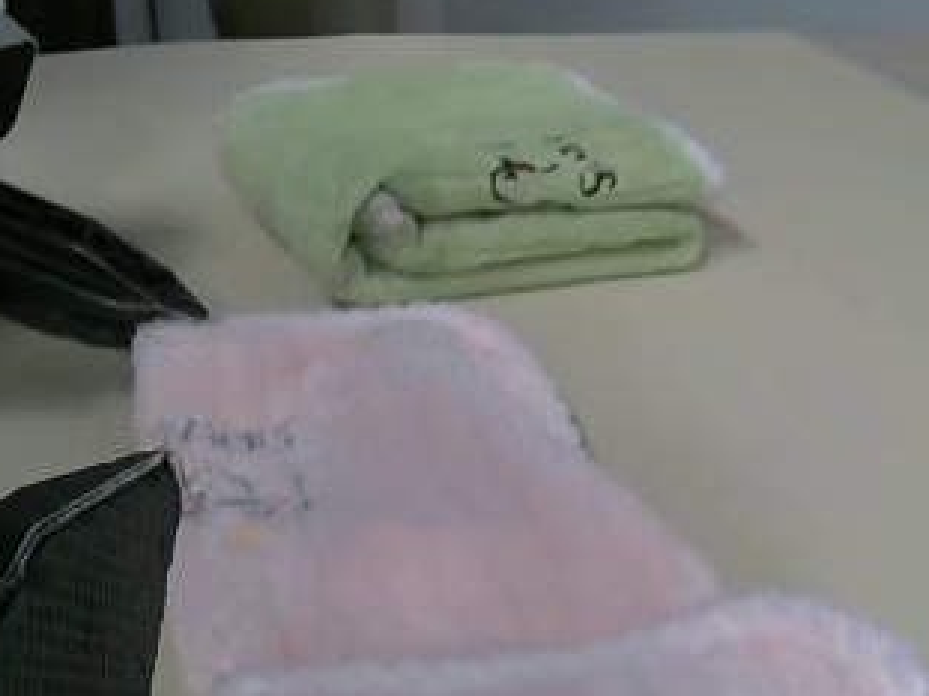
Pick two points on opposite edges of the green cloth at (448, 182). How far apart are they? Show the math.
Real size ≈ 16.3 cm
Edges: (249, 204), (703, 155)
Size in pixels = √((703 - 249)² + (204 - 155)²) = 457 px
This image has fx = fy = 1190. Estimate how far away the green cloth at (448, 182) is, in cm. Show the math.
Depth = focal length · real size / size in pixels = 1190 · 16.3 / 457 = 42.4 cm
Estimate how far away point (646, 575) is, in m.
0.278
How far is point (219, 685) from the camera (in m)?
0.230
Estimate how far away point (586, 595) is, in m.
0.270
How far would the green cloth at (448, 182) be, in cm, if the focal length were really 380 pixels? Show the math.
Depth = focal length · real size / size in pixels = 380 · 16.3 / 457 = 13.6 cm
